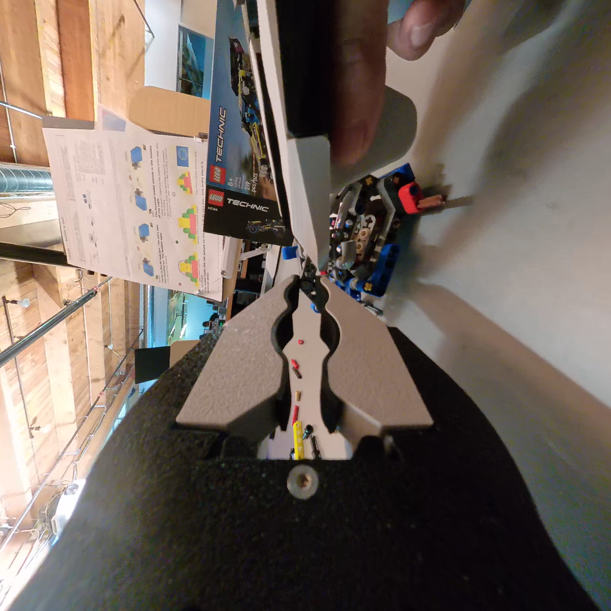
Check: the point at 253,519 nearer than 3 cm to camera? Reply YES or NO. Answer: NO
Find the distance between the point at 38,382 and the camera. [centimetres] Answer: About 405.6 cm.
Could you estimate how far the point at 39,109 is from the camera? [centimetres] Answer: Looks like 313.1 cm.
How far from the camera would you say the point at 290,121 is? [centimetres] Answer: Roughly 8.6 cm from the viewpoint.
